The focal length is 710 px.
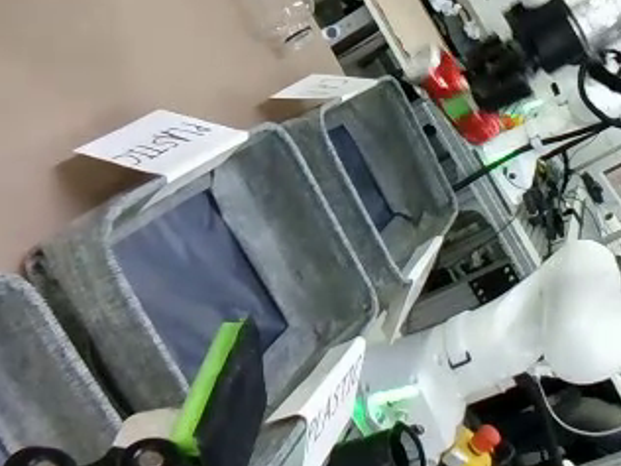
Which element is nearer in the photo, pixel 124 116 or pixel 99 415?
pixel 99 415

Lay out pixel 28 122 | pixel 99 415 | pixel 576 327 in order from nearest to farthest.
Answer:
pixel 99 415 < pixel 28 122 < pixel 576 327

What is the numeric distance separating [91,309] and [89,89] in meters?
0.279

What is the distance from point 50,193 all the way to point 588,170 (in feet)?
8.467

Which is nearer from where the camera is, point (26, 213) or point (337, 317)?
point (26, 213)

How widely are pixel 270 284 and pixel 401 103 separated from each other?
1.281ft

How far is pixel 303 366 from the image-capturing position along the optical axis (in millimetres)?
715

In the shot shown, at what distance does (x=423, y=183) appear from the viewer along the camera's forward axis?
3.414ft

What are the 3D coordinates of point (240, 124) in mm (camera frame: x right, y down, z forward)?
(-88, -132, 864)

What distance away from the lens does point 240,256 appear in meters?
0.744

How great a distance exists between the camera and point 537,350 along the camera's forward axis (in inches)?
36.19

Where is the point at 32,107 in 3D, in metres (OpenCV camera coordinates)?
(-0.255, -0.110, 0.607)

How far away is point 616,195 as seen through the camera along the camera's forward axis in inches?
106.93

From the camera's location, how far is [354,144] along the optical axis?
101.5 cm

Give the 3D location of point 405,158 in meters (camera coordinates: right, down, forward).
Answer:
(0.139, -0.110, 1.031)

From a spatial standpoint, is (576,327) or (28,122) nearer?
(28,122)

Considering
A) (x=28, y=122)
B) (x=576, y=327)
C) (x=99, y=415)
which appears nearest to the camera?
(x=99, y=415)

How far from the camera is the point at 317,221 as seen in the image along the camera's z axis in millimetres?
743

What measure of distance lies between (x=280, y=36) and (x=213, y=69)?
22.3 cm

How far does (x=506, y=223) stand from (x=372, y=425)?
48.82 inches

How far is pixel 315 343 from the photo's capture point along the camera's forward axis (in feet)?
2.470

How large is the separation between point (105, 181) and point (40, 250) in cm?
12.7

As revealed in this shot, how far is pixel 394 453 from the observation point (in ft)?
2.928
